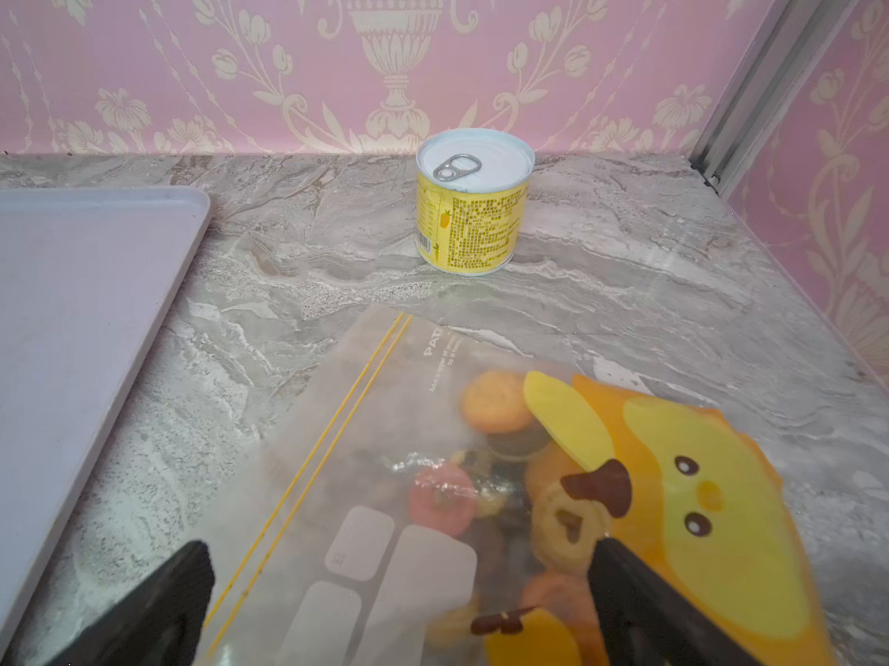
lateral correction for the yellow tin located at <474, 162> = Right: 47 millimeters.
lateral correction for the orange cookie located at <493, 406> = Right: 46 millimeters.
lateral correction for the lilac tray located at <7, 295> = Left: 264 millimeters.
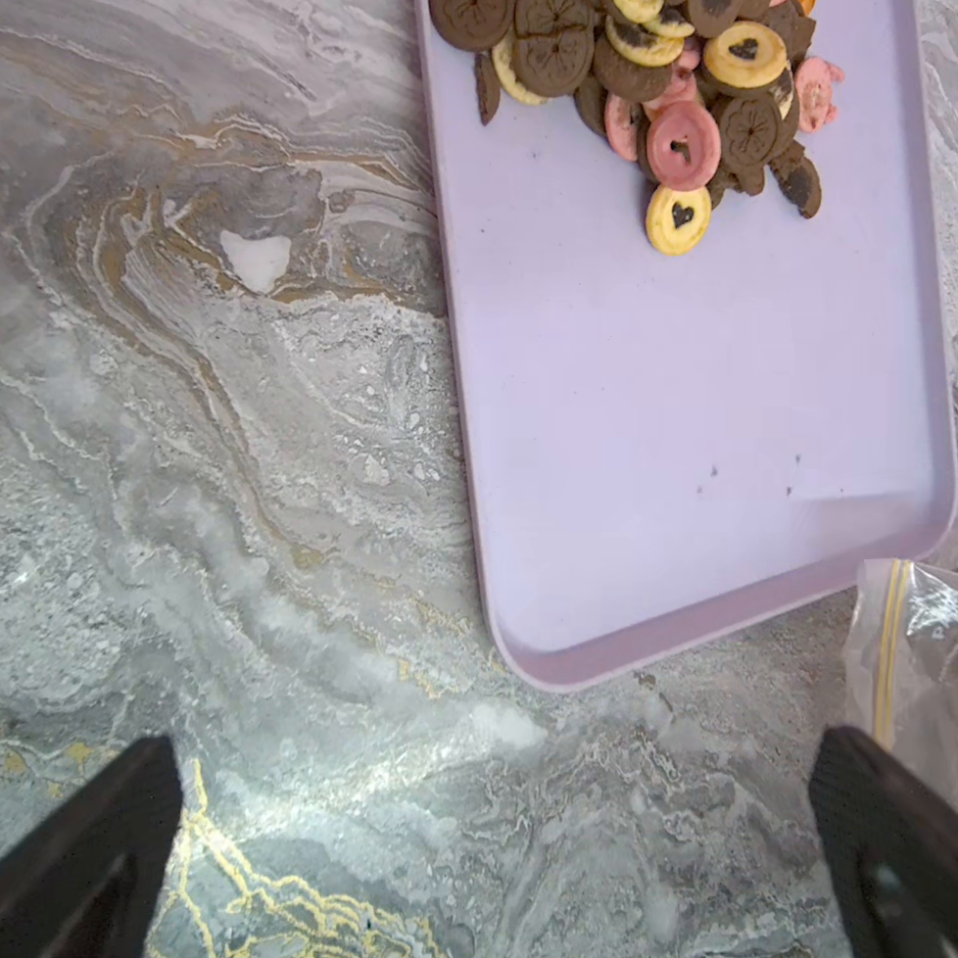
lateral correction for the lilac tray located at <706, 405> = Right: 90 millimeters.
